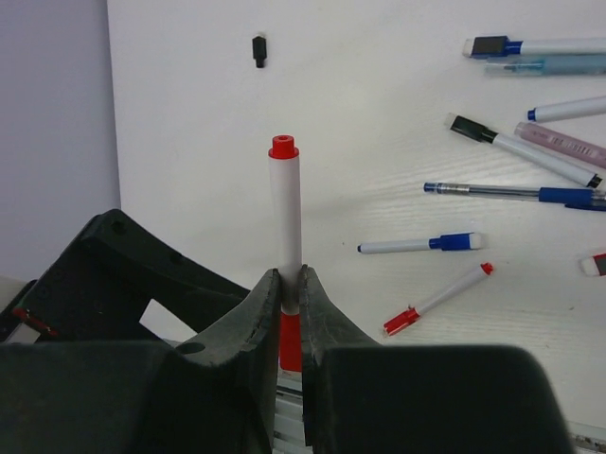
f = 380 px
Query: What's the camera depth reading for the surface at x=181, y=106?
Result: 0.552 m
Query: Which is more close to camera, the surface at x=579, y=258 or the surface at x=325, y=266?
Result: The surface at x=579, y=258
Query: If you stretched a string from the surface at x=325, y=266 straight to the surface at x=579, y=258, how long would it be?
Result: 0.214 m
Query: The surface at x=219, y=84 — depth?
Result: 0.493 m
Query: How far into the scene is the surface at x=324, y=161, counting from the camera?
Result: 0.382 m
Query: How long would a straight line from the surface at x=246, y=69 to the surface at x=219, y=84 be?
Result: 0.056 m
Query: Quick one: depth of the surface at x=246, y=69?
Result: 0.457 m
